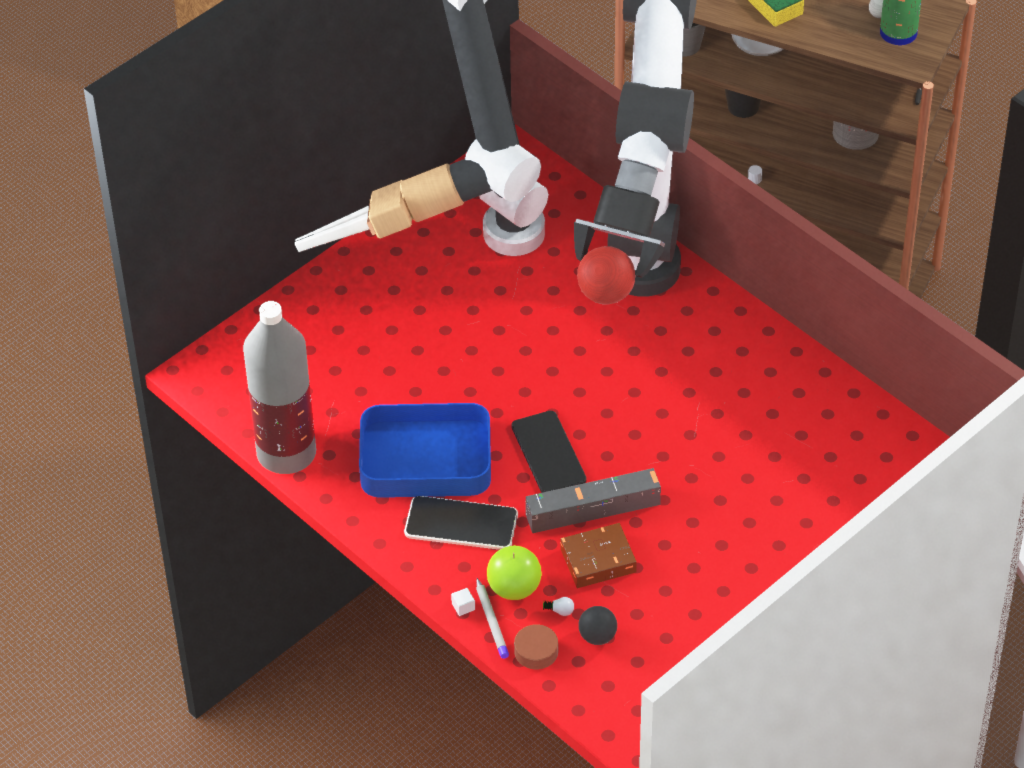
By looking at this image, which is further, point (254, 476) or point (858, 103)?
point (858, 103)

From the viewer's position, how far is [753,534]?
4.38 metres

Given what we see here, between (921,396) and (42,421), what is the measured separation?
1.92 m

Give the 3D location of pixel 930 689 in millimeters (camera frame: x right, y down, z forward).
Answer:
(630, 460, 4615)

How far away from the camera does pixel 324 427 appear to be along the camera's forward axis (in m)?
4.52

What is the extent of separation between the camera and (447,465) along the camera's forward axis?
4.47 meters

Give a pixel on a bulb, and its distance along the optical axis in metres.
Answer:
(560, 606), 4.276 metres

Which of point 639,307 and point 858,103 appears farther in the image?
point 858,103

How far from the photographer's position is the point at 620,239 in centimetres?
461.2

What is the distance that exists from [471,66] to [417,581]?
2.392 ft

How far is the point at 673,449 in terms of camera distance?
4.49 meters

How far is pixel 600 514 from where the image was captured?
4.40 m

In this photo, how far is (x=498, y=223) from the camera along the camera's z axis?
4728 millimetres

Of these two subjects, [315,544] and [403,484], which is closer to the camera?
[403,484]

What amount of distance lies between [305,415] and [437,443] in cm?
21.6

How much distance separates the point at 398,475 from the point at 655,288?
1.698 feet

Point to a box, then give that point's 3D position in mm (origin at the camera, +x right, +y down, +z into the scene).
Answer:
(593, 500), at (116, 166, 4370)

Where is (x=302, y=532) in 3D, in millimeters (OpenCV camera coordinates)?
(-354, 251, 5180)

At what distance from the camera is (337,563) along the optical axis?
5.33 meters
